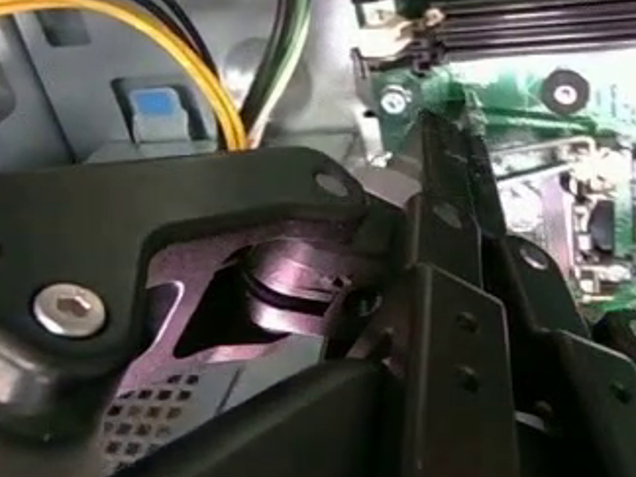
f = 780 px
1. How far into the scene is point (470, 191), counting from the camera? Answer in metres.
0.139 m
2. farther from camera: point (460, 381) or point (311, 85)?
Point (311, 85)
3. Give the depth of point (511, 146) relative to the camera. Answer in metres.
0.202 m
